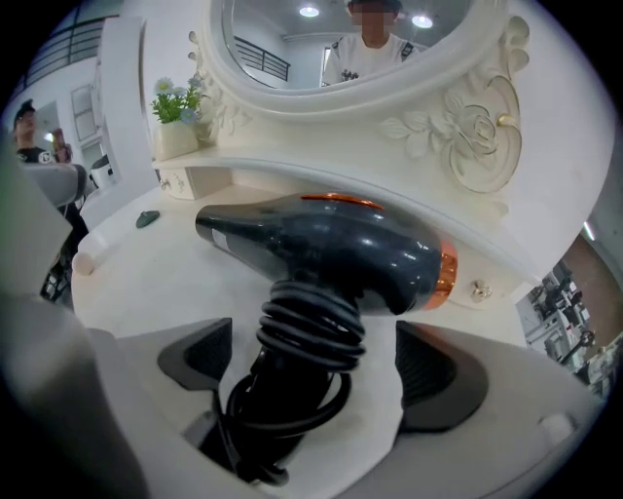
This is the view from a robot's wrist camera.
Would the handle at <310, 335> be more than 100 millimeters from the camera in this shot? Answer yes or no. no
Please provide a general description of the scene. A wide-angle view shows a black and copper-coloured hair dryer, with its cord wrapped around the handle, on a white vanity table between two gripper fingers. Behind it stand an ornate white mirror and a small pot of flowers, and a person is reflected in the mirror. Another person is visible on the left, and a cluttered area of the room appears on the right.
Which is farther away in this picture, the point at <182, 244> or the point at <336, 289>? the point at <182, 244>
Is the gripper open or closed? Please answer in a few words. The gripper is open.
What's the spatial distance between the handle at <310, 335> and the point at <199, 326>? 77 millimeters
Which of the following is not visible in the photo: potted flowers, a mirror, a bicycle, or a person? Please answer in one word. Bicycle
